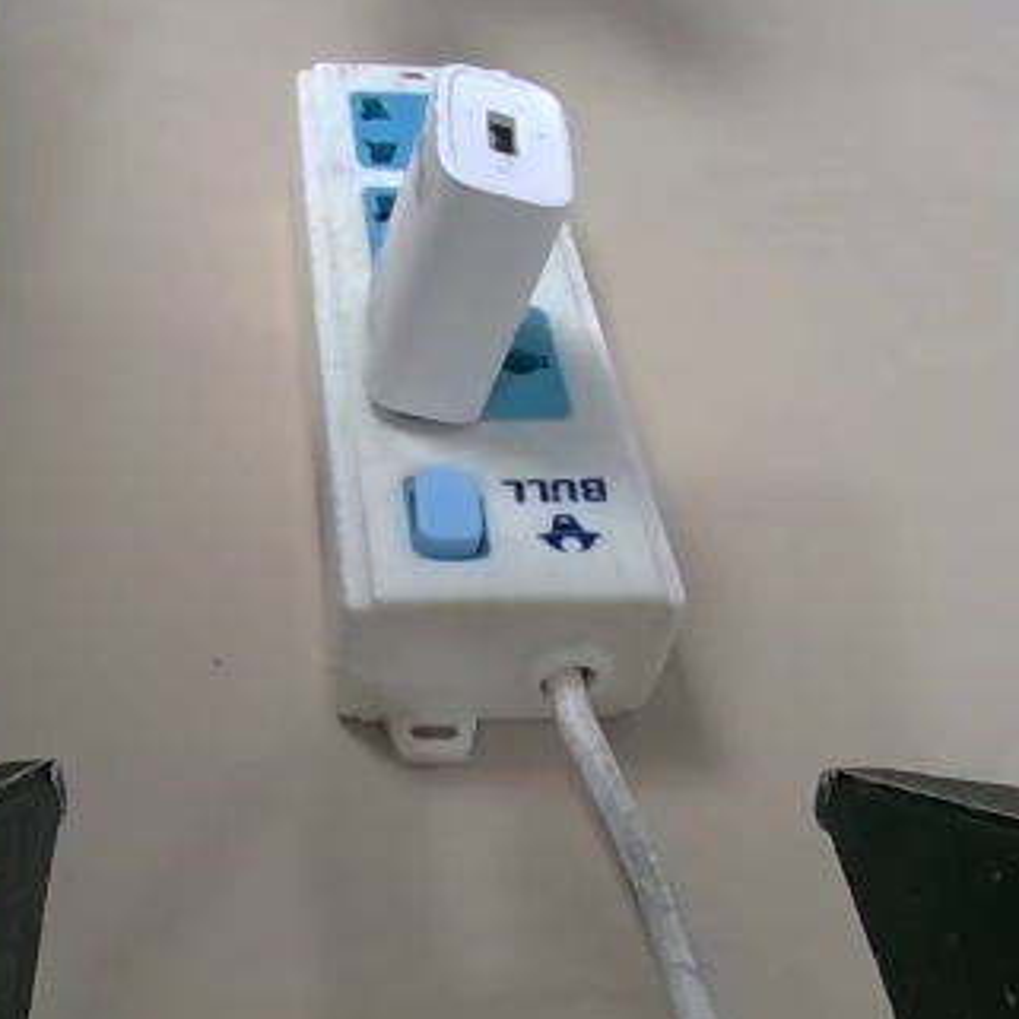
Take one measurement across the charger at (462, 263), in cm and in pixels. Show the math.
Physical size ≈ 5.7 cm
Endpoints: (416, 417), (519, 80)
Size in pixels = sqrt((519 - 416)^2 + (417 - 80)^2) = 352 px
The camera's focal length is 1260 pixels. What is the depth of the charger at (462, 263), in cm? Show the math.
Distance from the camera = focal length * physical size / size in pixels = 1260 * 5.7 / 352 = 20.4 cm
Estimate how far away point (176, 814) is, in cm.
21.1
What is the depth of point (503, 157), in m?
0.194
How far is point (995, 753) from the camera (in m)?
0.239
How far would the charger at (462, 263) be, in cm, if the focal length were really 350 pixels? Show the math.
Distance from the camera = focal length * physical size / size in pixels = 350 * 5.7 / 352 = 5.7 cm
